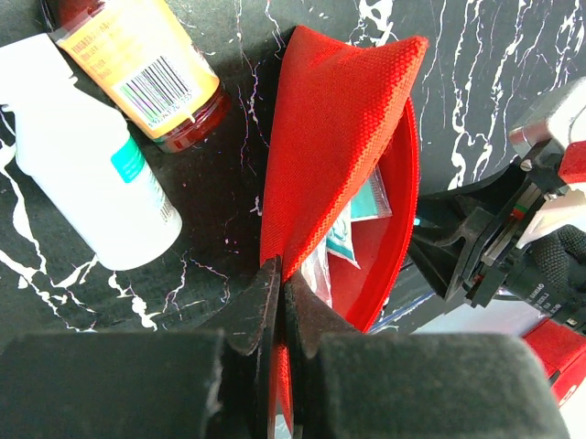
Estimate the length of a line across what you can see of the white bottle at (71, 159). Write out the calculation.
Physical size ≈ 4.4 cm
Edges: (40, 186), (122, 116)
Size in the image = √((122 − 40)² + (186 − 116)²) = 108 px
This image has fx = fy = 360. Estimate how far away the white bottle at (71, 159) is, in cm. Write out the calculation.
Depth = focal length × physical size ÷ size in the image = 360 × 4.4 ÷ 108 = 14.7 cm
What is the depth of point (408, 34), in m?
0.248
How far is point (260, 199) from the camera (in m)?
0.246
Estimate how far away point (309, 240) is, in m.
0.119
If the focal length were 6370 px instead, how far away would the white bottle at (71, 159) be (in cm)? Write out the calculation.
Depth = focal length × physical size ÷ size in the image = 6370 × 4.4 ÷ 108 = 259.5 cm
